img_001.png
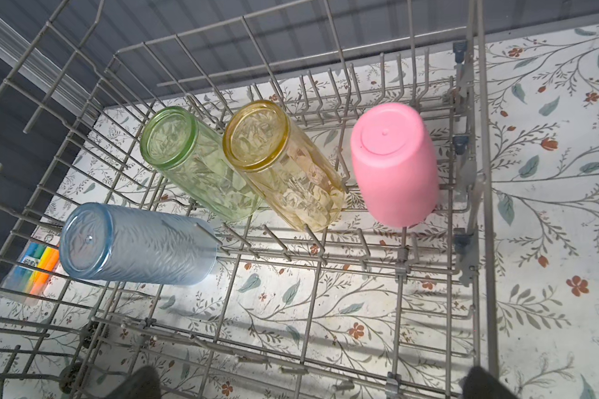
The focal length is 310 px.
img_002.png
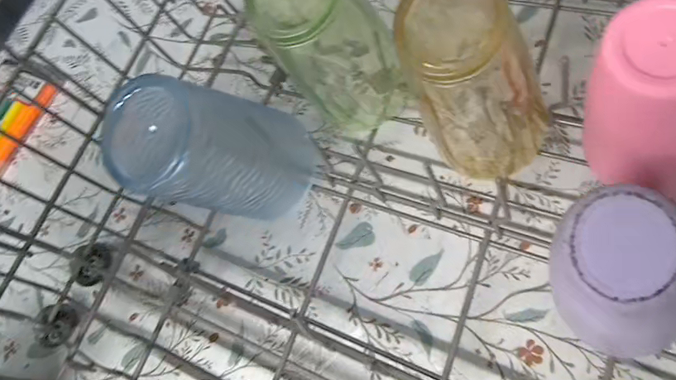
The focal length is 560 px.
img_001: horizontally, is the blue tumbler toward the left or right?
left
